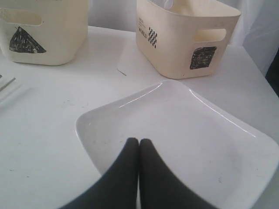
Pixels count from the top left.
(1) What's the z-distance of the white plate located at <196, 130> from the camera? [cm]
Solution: about 37.2 centimetres
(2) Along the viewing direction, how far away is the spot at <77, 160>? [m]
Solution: about 0.309 metres
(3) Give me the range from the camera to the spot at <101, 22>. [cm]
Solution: about 79.3 centimetres
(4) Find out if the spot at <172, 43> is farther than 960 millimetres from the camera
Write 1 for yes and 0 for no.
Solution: 0
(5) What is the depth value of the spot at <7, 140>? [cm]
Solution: about 33.2 centimetres
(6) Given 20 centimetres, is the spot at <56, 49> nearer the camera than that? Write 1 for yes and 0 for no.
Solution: 0
